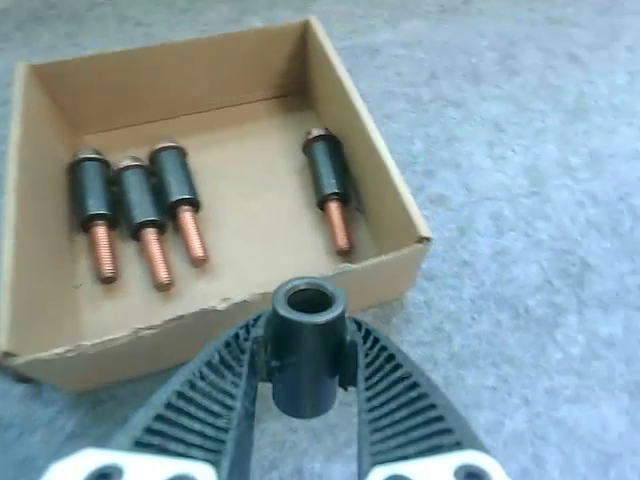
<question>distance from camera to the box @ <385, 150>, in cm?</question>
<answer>~19.4 cm.</answer>
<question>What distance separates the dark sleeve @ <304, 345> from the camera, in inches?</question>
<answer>~4.4 in.</answer>
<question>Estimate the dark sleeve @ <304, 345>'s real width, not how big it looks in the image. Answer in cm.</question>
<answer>~2.0 cm.</answer>
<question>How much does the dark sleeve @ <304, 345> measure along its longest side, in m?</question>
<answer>~0.040 m.</answer>
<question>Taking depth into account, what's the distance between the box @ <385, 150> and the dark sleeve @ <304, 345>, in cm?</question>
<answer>~10.8 cm.</answer>
